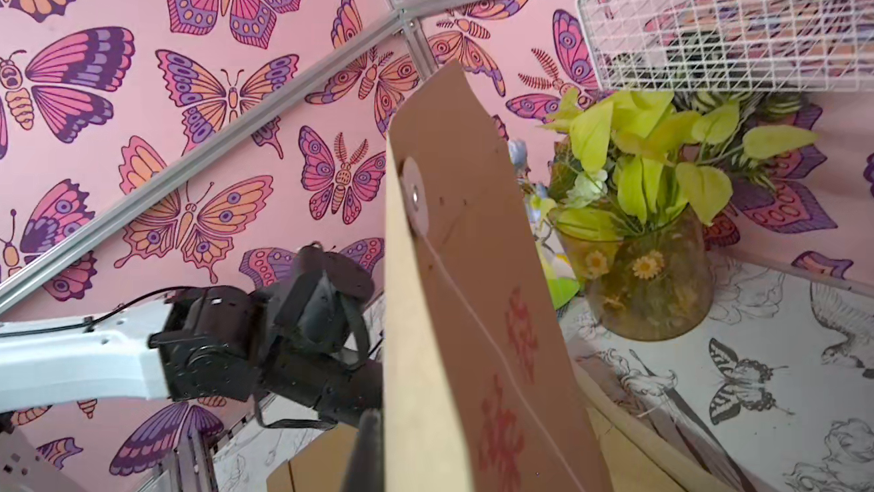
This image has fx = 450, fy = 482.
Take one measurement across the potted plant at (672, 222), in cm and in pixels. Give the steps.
Actual size: about 27.2 cm
Edge pixels: (670, 337), (675, 92)
Apparent size = sqrt((675 - 670)^2 + (337 - 92)^2) = 245 px
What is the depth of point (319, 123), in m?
0.84
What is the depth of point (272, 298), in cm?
39.7
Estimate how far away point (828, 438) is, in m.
0.40
